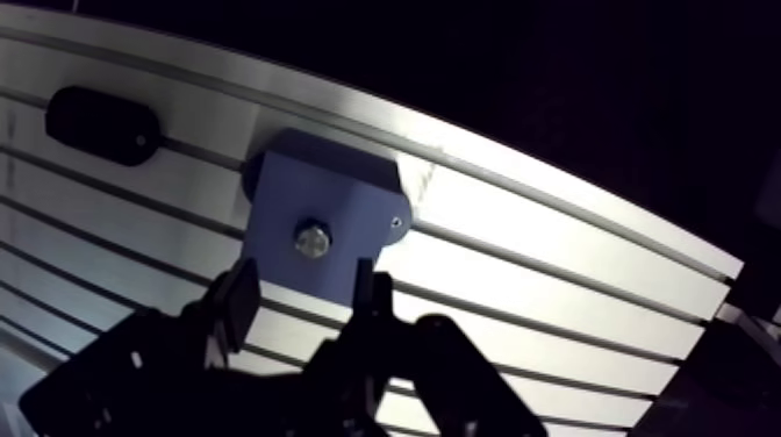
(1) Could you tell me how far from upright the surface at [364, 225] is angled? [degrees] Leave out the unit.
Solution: 90
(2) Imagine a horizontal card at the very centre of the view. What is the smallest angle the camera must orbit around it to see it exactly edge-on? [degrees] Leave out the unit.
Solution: 69
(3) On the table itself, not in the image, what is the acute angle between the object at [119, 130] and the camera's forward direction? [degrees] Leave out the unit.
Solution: 66
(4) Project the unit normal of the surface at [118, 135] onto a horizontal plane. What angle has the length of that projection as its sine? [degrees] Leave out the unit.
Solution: 7
